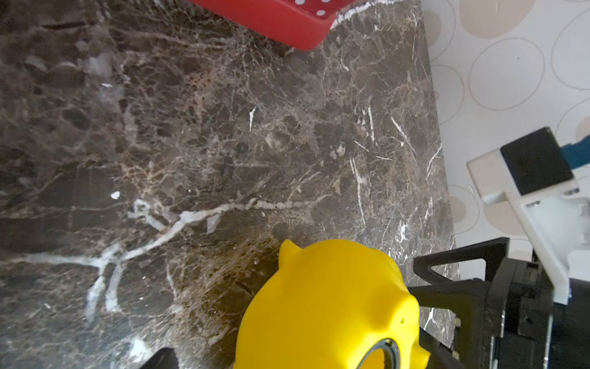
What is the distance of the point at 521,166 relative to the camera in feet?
0.536

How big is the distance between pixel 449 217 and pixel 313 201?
38.8 cm

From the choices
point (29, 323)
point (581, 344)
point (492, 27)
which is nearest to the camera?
point (29, 323)

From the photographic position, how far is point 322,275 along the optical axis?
140mm

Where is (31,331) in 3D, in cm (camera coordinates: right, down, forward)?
(-11.3, 5.9, 11.7)

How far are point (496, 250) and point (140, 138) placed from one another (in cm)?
26.8

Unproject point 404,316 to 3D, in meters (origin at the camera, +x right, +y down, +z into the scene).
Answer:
(0.055, 0.062, 0.134)

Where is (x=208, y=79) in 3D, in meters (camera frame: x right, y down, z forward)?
(-0.056, -0.063, 0.188)

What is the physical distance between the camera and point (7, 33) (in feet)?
0.406

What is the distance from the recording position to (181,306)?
16.1cm

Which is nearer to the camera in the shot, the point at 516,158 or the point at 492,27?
the point at 516,158

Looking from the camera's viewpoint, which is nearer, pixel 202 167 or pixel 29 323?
pixel 29 323

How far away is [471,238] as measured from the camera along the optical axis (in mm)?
579

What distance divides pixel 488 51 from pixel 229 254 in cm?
54.0

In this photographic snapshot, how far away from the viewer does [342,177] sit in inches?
11.18

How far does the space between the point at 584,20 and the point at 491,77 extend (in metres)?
0.121

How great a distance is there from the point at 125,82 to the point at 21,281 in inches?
3.89

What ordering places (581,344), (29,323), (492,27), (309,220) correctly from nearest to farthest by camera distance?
1. (29,323)
2. (581,344)
3. (309,220)
4. (492,27)

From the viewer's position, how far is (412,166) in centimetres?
40.8

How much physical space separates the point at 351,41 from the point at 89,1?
24.1cm

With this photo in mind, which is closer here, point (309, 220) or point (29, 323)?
point (29, 323)

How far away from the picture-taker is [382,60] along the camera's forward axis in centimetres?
36.2

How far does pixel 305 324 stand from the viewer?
12.4 centimetres
